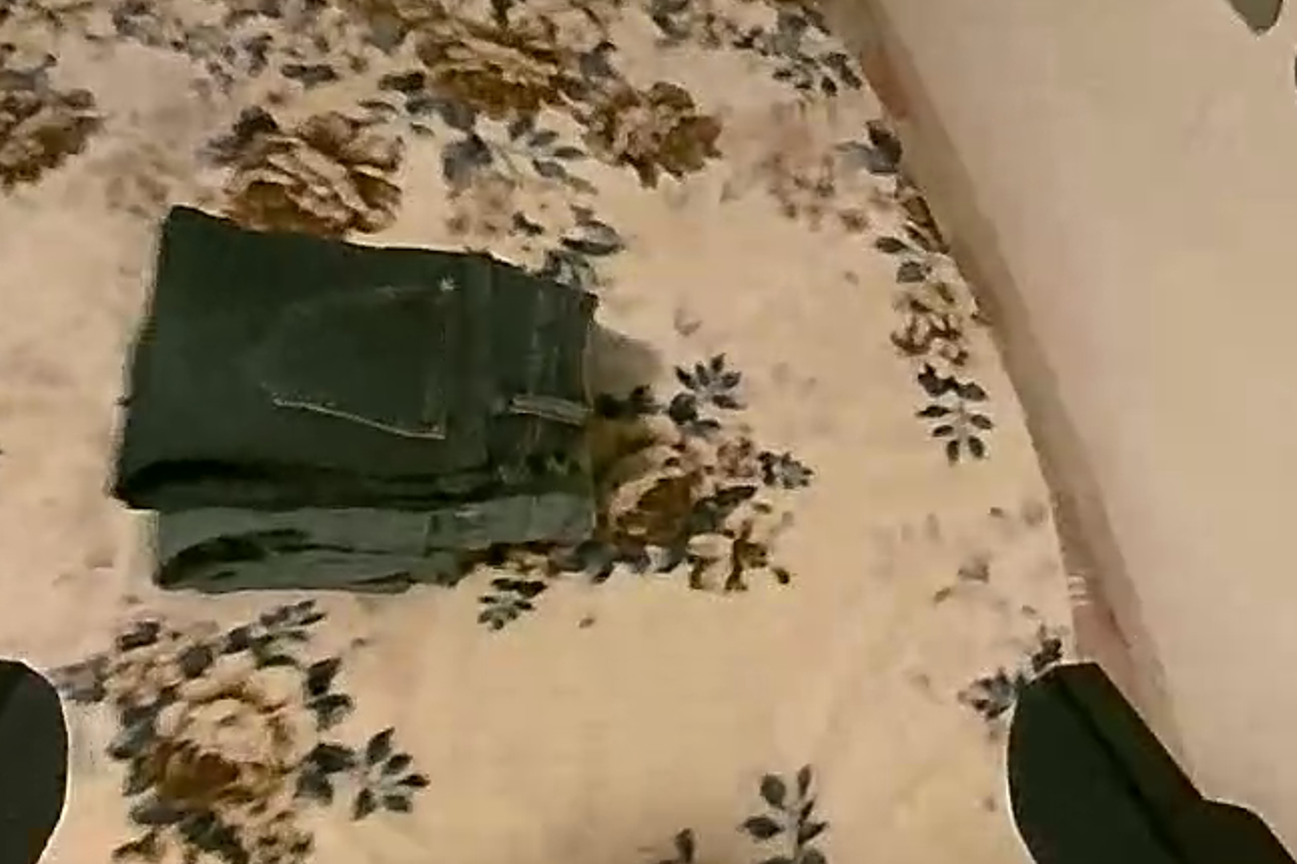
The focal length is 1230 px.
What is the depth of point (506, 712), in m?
0.672
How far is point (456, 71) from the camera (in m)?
1.085
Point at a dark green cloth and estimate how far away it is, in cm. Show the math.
Location: (335, 409)
Edge pixels: (129, 390), (585, 455)
Size in the image = √((585 - 129)² + (455 - 390)²) = 461 px
Physical size ≈ 27.7 cm
Distance from the camera = focal length · physical size / size in the image = 1230 · 27.7 / 461 = 73.9 cm
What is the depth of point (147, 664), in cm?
69.1
